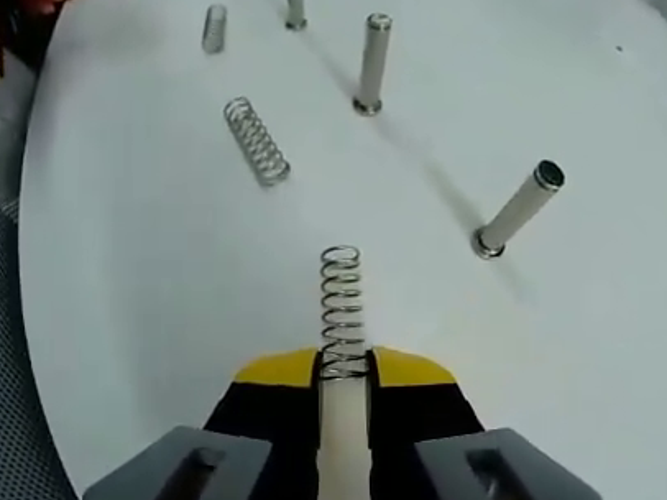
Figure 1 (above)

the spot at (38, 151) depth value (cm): 16.4
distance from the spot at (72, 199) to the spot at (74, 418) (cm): 11.4
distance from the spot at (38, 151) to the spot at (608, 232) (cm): 36.1
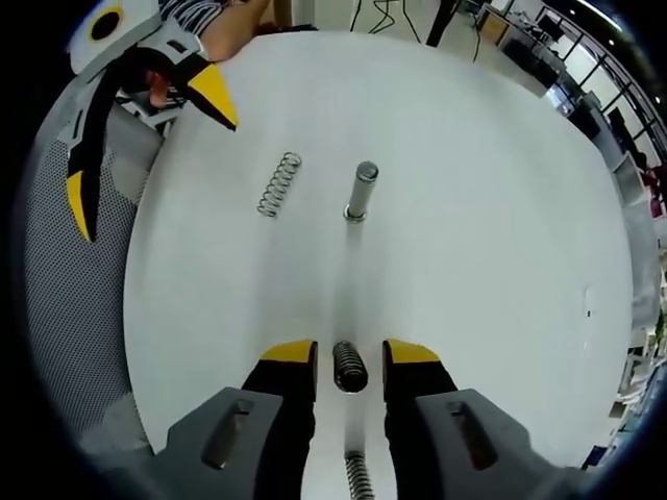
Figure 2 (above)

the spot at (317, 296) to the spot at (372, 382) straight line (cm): 7.2
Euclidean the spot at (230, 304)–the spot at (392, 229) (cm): 12.9
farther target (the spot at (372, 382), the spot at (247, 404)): spot at (372, 382)
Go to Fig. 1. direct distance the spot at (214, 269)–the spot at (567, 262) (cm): 16.8
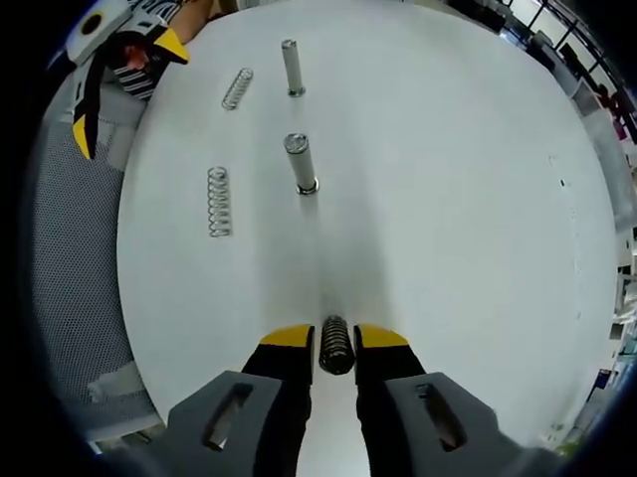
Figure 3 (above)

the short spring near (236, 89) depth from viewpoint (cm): 16.5
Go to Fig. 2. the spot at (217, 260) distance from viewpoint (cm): 14.5
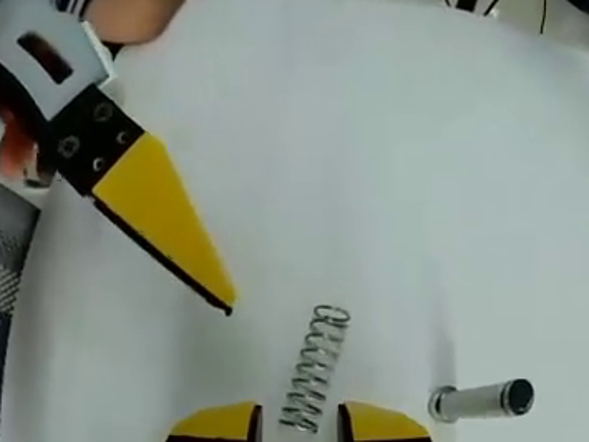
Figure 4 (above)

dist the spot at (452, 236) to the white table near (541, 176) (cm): 9.6
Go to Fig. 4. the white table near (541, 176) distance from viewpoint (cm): 19.1
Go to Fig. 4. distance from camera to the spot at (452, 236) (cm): 16.7
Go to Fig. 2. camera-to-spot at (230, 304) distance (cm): 13.8
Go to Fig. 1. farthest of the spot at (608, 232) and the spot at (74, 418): spot at (608, 232)
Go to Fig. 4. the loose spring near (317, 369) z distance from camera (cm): 13.4
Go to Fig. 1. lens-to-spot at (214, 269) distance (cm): 14.1
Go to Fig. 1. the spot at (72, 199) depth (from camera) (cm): 15.1
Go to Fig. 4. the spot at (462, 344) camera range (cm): 13.8
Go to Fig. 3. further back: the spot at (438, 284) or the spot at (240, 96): spot at (240, 96)
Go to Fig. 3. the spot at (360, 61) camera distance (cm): 17.2
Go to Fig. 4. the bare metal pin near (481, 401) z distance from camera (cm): 8.7
